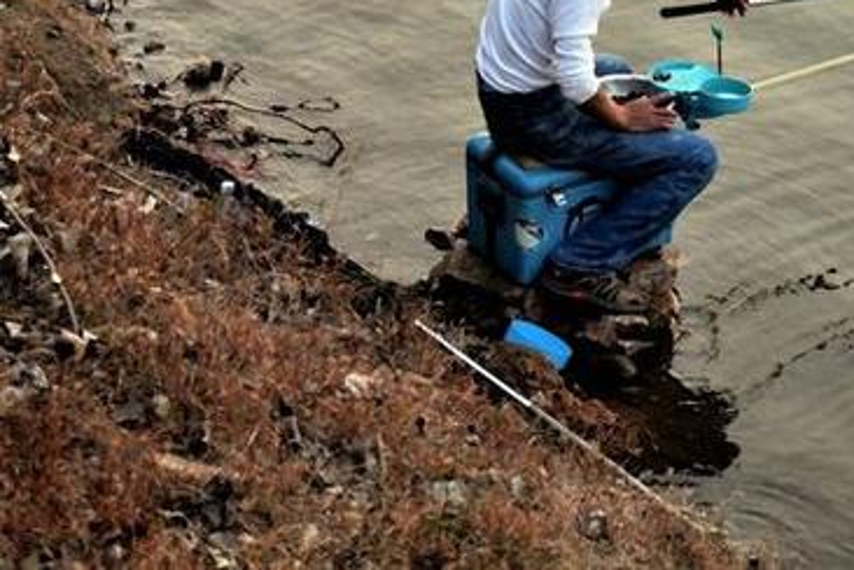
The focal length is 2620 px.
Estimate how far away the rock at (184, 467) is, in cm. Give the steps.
Opposite edges: (152, 458), (225, 479)
Actual size: about 22.1 cm
Apparent size = sqrt((225 - 152)^2 + (479 - 458)^2) = 76 px
Distance from the camera = focal length * actual size / apparent size = 2620 * 22.1 / 76 = 761.9 cm
